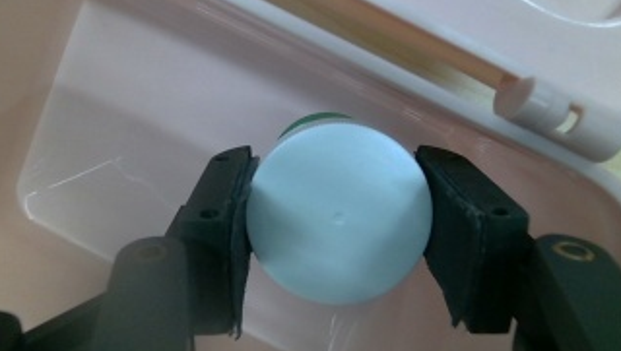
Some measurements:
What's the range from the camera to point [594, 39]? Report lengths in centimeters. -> It's roughly 9.6 cm from the lens.
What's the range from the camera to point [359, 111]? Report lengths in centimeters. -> It's roughly 20.8 cm from the lens.
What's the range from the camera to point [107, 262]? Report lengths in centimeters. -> It's roughly 23.3 cm from the lens.
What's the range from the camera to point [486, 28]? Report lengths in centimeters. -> It's roughly 9.6 cm from the lens.
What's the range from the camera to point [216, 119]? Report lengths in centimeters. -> It's roughly 21.4 cm from the lens.
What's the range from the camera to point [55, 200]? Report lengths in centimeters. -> It's roughly 22.9 cm from the lens.
